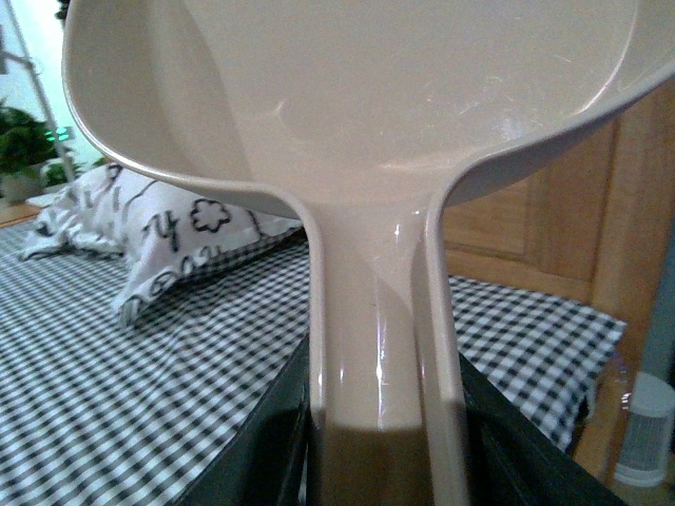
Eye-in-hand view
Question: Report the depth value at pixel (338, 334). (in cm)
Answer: 8.6 centimetres

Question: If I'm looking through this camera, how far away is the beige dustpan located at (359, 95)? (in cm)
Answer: 17.9 centimetres

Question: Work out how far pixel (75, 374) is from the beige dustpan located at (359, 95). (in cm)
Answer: 48.2 centimetres

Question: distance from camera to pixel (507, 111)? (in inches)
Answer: 6.3 inches

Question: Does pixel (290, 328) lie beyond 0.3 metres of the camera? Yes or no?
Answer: yes

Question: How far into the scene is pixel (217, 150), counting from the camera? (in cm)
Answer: 18.7 centimetres

